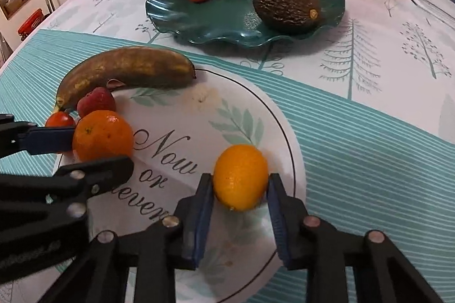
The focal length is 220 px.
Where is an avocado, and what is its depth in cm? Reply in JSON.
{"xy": [286, 3], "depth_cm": 16.7}
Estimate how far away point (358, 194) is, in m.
0.124
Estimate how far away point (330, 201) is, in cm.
12.4
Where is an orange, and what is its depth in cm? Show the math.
Pixel: (240, 172)
Opposite edges: (234, 209), (246, 145)
Size in pixels = sqrt((246 - 234)^2 + (209 - 145)^2) = 65 px
Physical size ≈ 3.5 cm
Distance from the camera = focal length * physical size / size in pixels = 220 * 3.5 / 65 = 11.8 cm
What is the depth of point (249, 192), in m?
0.105
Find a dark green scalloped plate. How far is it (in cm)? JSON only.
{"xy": [228, 16], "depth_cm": 22.4}
